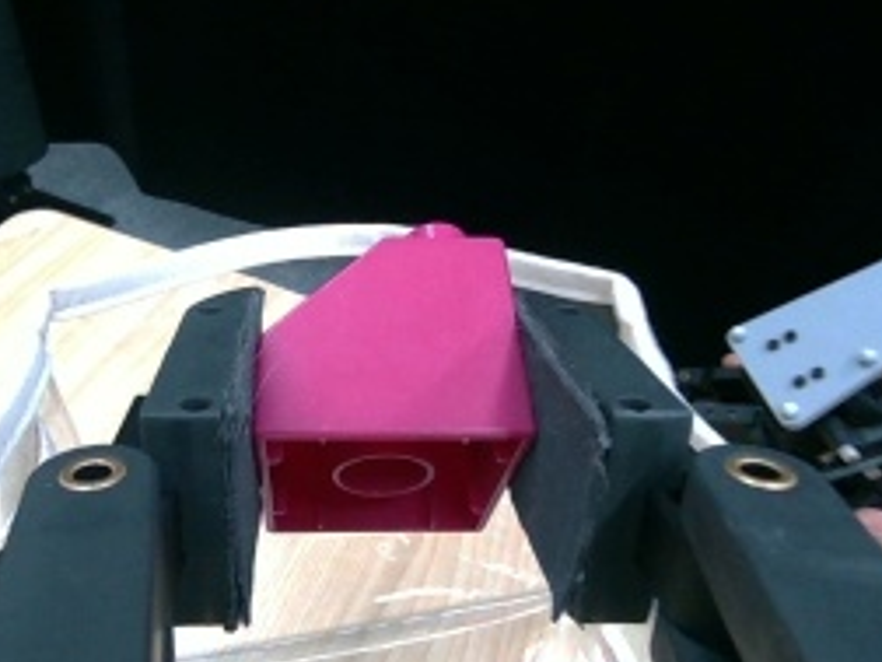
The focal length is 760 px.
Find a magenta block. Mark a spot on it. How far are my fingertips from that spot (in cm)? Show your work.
Where the fingertips would meet: at (369, 349), depth ≈ 10.8 cm
Magenta block: at (397, 387), depth ≈ 10.8 cm
Forward = object depth - fingertip depth = 10.8 - 10.8 = 0.0 cm
Right of the fingertips ≈ 0.4 cm
Down from the fingertips ≈ 0.5 cm
Total distance = √(forward² + right² + down²) = √(0.0² + 0.4² + 0.5²) = 0.6 cm
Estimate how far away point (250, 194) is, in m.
1.359
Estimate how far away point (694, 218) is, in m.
0.971
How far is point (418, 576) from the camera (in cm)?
36.8
